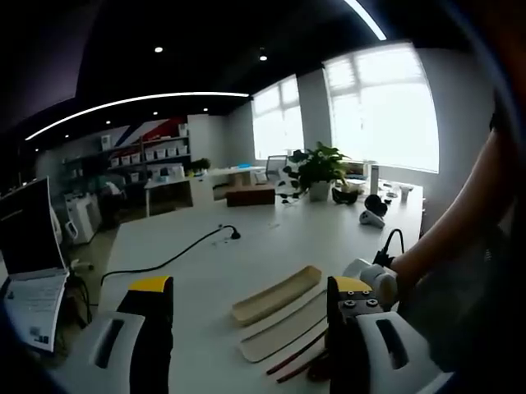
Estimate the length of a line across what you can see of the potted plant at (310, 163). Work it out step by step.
Real size ≈ 29.4 cm
Edge pixels: (296, 150), (331, 182)
Size in the image = √((331 - 296)² + (182 - 150)²) = 47 px
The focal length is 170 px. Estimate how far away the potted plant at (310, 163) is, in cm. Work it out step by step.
Depth = focal length × real size / size in the image = 170 × 29.4 / 47 = 106.3 cm
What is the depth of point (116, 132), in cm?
419.4
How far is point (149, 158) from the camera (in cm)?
481.5
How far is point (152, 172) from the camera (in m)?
4.929
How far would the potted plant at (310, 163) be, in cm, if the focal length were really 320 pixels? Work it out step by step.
Depth = focal length × real size / size in the image = 320 × 29.4 / 47 = 200.2 cm
